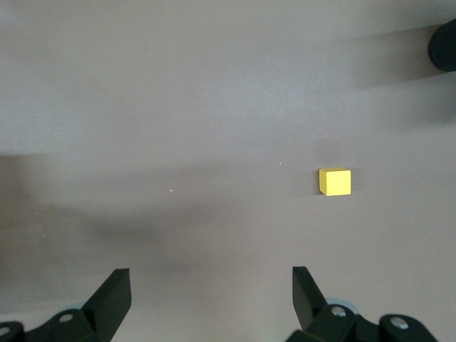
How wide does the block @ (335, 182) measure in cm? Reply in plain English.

roughly 6.5 cm

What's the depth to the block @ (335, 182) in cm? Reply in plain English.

About 55.3 cm from the camera.

